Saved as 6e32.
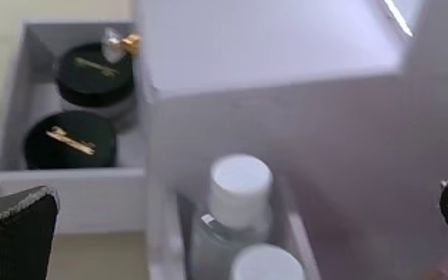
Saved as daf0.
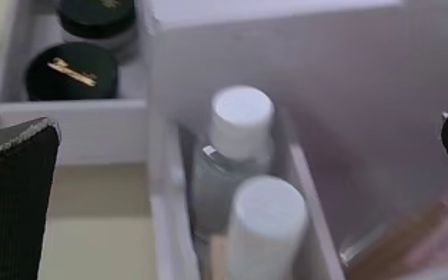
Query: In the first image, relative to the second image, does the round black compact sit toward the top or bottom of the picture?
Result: bottom
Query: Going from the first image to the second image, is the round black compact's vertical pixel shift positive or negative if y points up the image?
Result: positive
